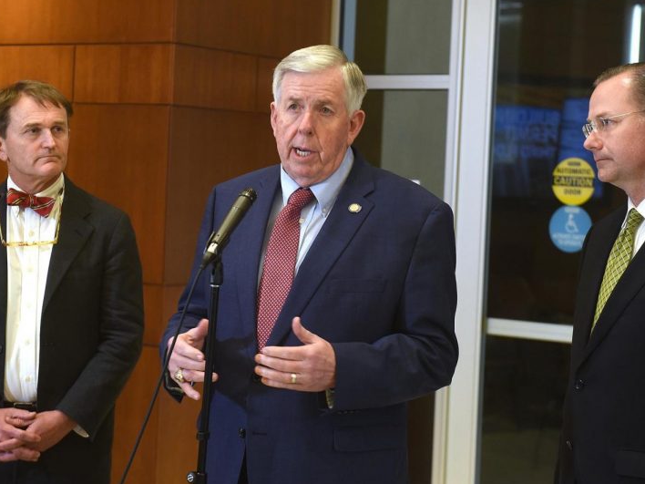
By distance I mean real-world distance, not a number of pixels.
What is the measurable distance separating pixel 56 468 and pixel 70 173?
2054 millimetres

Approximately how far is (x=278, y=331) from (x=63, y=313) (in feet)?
3.56

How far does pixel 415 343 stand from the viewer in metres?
2.56

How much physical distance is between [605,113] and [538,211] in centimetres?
244

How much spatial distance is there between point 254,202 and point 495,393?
9.26ft

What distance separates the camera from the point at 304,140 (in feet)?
8.72

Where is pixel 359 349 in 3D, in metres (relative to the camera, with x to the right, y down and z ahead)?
(0.09, 0.26, 2.47)

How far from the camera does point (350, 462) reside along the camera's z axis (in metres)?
2.56

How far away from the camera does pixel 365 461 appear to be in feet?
8.46

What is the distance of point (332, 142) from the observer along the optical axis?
106 inches

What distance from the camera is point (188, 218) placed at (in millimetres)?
4913

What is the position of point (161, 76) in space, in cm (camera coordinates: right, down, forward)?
(-74, -77, 481)

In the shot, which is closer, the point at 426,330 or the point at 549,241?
the point at 426,330

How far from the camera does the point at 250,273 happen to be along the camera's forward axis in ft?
8.67

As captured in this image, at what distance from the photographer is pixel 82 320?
3402mm

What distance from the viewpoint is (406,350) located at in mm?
2537

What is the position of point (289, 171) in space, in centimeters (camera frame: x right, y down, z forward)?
(-9, -18, 271)

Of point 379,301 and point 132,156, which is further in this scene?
point 132,156

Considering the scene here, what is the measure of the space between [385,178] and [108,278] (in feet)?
3.78

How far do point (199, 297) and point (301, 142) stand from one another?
1.77 feet

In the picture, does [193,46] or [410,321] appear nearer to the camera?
[410,321]
